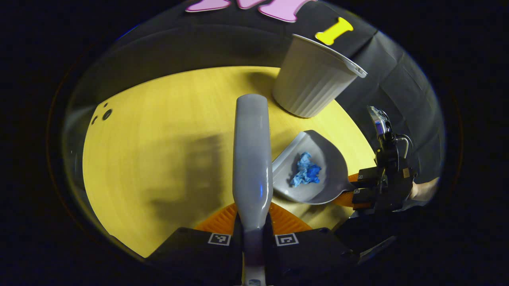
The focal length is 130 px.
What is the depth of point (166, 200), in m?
0.183
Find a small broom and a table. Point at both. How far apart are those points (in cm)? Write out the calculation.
Small broom: at (251, 155), depth ≈ 10.8 cm
Table: at (167, 118), depth ≈ 26.2 cm
Offset in the image plane ≈ 23.4 cm
Depth offset = 26.2 - 10.8 = 15.4 cm
Total distance = √(offset in the image plane² + depth offset²) = √(23.4² + 15.4²) = 28.0 cm
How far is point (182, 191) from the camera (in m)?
0.201
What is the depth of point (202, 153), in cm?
24.5
